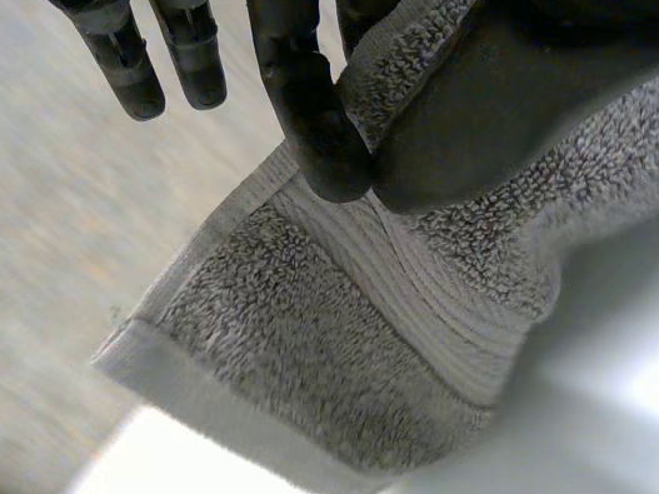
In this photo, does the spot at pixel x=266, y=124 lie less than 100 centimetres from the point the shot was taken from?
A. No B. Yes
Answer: B
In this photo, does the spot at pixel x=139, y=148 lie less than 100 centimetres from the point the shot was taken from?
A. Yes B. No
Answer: A
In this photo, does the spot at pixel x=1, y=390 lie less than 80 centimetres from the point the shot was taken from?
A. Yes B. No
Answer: A
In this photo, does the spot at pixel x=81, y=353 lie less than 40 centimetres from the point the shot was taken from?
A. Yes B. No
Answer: B
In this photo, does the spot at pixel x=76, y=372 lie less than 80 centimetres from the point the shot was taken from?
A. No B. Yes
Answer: B
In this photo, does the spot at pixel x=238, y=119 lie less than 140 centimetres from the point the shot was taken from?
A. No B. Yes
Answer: B
